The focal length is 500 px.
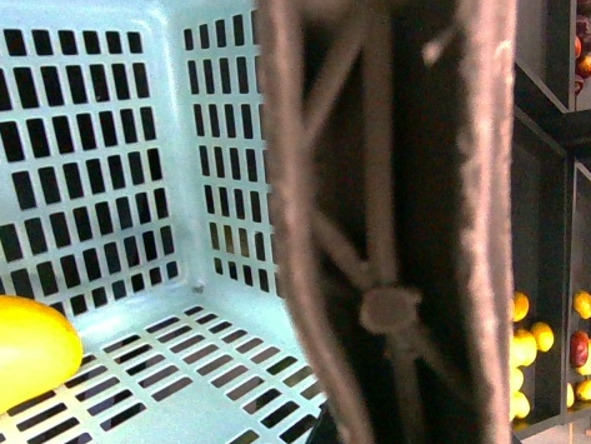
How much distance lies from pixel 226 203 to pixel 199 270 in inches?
2.50

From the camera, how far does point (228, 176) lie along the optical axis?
324 mm

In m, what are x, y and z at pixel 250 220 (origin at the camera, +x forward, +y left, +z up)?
(0.323, 0.028, 0.001)

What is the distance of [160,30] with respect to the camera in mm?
320

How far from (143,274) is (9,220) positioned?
8.7cm

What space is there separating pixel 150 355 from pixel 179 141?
0.457 ft

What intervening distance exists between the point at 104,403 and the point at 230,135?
16.8 cm

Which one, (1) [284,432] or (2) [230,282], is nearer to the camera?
(1) [284,432]

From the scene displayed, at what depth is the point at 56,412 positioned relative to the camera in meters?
0.271

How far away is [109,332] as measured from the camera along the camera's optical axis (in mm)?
324

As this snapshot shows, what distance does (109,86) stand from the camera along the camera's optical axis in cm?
30.9

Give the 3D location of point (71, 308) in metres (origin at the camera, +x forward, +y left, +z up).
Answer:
(0.308, 0.134, -0.052)

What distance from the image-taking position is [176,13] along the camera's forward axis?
308 mm

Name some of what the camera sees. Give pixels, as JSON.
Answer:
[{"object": "handle", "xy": [372, 245]}]

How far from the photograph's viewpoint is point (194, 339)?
1.068 feet

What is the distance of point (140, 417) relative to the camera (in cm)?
26.5
